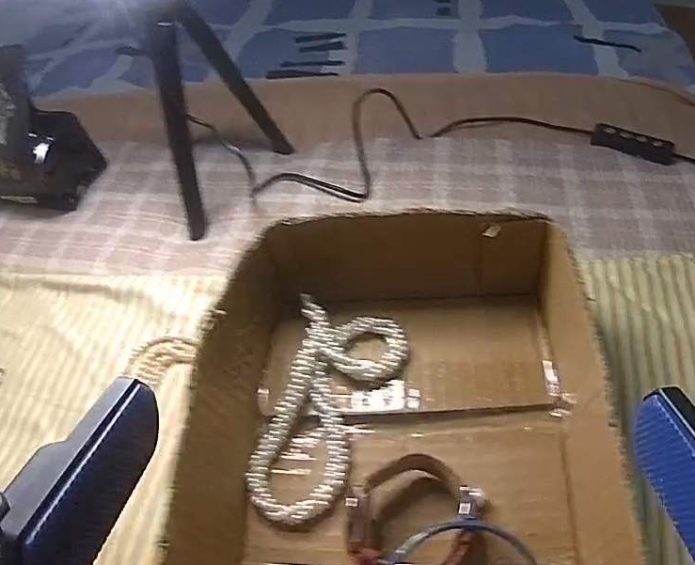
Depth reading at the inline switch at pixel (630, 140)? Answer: 41.3 centimetres
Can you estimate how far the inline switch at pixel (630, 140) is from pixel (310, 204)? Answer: 25.9 centimetres
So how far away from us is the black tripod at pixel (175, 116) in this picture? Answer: 38.7 centimetres
